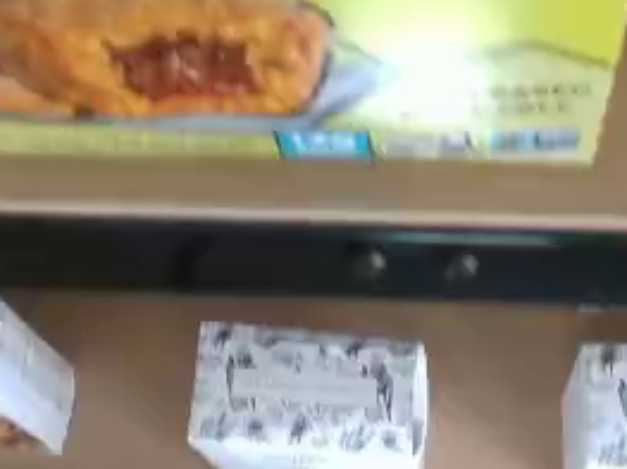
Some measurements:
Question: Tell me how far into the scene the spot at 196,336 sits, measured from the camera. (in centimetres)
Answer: It's roughly 98 cm from the lens.

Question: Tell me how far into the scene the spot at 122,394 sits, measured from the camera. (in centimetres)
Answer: It's roughly 96 cm from the lens.

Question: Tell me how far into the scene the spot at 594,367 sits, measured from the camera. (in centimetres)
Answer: It's roughly 75 cm from the lens.

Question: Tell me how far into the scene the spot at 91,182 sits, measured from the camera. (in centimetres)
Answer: It's roughly 31 cm from the lens.

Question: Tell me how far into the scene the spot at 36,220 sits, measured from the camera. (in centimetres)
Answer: It's roughly 32 cm from the lens.

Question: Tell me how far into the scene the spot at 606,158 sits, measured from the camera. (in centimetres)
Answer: It's roughly 30 cm from the lens.

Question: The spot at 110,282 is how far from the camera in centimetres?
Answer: I'd estimate 35 cm.

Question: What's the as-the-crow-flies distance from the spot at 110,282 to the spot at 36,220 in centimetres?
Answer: Straight line: 4 cm.

